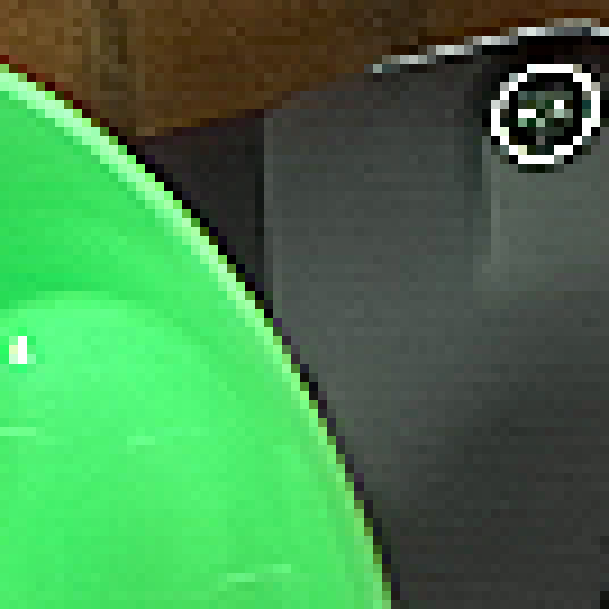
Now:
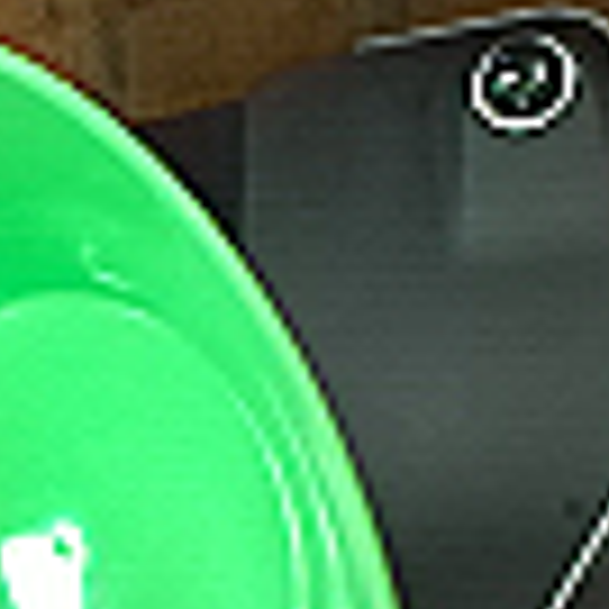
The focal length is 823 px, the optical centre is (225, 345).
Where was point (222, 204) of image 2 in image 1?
[246, 229]
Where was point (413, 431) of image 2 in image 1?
[451, 465]
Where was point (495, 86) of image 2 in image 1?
[515, 119]
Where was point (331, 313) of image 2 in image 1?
[364, 349]
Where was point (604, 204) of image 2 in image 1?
out of view
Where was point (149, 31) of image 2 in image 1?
[150, 0]
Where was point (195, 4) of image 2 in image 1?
out of view
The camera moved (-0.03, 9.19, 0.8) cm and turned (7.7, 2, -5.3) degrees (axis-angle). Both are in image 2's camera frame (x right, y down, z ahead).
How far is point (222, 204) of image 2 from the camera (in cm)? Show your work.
In image 1: (246, 229)
Lens distortion: small
Corrected for the turn = (246, 229) rotated by (-7.7, -2, 5.3) degrees = (223, 341)
Shift in y = 341 - 204 = 137 px
Pixels from centre = 341 - 345 = -4 px
Depth = (focal length * move down - pixels from centre * move ahead) / shift = (823 * 9.19 - (-4) * 0.8) / 137 = (7563.37 - (-3.2)) / 137 = 7566.57 / 137 = 55.2 cm
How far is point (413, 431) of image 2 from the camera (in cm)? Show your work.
In image 1: (451, 465)
Lens distortion: small
Corrected for the turn = (451, 465) rotated by (-7.7, -2, 5.3) degrees = (409, 599)
Shift in y = 599 - 431 = 168 px
Pixels from centre = 599 - 345 = 254 px
Depth = (focal length * move down - pixels from centre * move ahead) / shift = (823 * 9.19 - 254 * 0.8) / 168 = (7563.37 - 203.2) / 168 = 7360.17 / 168 = 43.8 cm
